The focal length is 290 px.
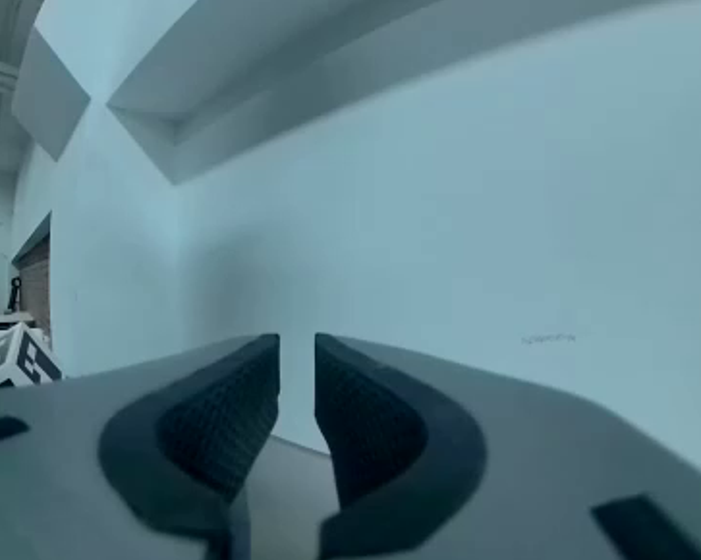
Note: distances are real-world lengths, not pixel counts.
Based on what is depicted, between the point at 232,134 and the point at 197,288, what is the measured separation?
11.12 inches

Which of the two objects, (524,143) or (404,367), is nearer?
(404,367)

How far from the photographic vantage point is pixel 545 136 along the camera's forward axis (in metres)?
0.24

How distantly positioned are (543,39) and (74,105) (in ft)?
2.54

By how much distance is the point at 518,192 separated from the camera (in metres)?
0.26

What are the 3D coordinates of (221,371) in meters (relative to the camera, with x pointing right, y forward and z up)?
(-0.038, 0.085, -0.029)

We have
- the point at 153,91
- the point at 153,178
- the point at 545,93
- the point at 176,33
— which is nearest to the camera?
the point at 545,93

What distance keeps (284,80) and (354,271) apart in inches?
11.77

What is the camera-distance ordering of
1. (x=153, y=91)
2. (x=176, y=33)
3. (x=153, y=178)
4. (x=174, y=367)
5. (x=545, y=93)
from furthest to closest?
(x=153, y=178), (x=153, y=91), (x=176, y=33), (x=545, y=93), (x=174, y=367)

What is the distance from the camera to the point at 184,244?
19.52 inches

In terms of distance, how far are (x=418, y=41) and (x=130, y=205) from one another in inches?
21.10

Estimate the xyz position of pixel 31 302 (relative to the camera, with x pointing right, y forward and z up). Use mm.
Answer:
(-2882, 1823, -444)

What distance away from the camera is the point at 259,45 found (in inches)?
13.03

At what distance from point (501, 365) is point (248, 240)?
35.6 centimetres

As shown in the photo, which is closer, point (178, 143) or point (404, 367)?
point (404, 367)

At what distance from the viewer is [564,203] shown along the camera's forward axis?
0.24 meters

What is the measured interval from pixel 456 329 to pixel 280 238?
0.796 ft

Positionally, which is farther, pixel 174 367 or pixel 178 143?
pixel 178 143

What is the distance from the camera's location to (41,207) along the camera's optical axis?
91.2 centimetres

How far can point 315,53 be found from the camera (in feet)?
1.07

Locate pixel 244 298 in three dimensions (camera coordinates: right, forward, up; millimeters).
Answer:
(-158, 430, -32)

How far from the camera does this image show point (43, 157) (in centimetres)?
95.2

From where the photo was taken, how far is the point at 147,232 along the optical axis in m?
0.46
